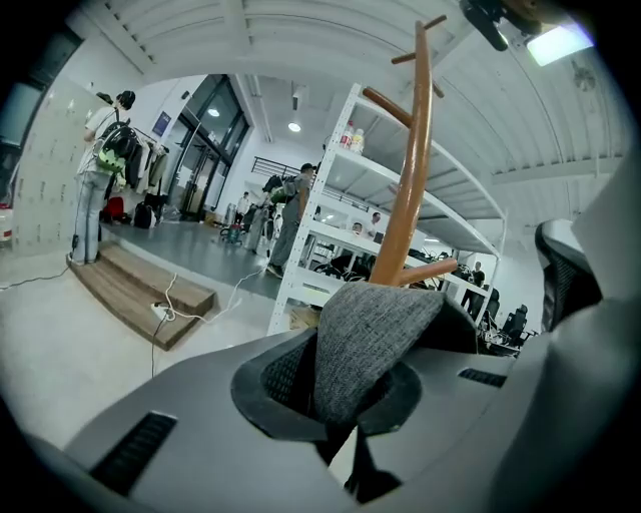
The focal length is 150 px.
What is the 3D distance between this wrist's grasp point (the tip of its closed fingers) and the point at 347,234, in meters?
0.654

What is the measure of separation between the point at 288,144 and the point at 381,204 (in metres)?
6.395

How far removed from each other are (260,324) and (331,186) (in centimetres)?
139.9

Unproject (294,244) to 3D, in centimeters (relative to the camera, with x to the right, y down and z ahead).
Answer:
(-12.0, -5.1, 70.8)

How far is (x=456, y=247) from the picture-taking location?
147.8 centimetres

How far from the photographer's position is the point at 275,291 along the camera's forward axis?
153.0 cm

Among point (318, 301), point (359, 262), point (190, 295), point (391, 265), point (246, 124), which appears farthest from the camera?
point (246, 124)

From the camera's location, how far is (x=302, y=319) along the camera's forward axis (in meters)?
1.134

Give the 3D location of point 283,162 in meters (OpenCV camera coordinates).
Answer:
(-1.545, -3.958, 5.757)

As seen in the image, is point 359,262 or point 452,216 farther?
point 359,262

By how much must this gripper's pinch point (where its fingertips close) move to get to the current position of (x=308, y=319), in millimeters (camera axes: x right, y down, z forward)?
(-99, 457, 1050)

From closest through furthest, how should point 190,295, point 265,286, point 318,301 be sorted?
1. point 318,301
2. point 190,295
3. point 265,286

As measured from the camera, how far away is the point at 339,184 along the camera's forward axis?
1.131 metres

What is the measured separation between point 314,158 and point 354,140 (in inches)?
246.31

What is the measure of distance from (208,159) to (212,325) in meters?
4.870

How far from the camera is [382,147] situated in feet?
3.372

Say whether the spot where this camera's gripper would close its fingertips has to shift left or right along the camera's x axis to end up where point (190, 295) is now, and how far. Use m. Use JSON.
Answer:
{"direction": "left", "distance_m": 1.106}

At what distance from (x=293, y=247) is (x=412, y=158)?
2.032 ft

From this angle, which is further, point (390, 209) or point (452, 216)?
point (390, 209)

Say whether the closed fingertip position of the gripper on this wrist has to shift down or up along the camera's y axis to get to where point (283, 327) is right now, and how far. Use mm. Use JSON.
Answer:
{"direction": "down", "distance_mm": 497}

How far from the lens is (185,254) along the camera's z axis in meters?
1.509

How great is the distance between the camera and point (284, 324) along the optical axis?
44.22 inches

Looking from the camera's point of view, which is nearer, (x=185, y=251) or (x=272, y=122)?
(x=185, y=251)

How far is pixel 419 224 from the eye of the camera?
1.309 metres

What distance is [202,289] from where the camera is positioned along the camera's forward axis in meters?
1.196

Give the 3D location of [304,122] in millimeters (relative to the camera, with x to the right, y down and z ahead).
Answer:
(-522, -4535, 4161)

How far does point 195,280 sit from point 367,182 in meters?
1.707
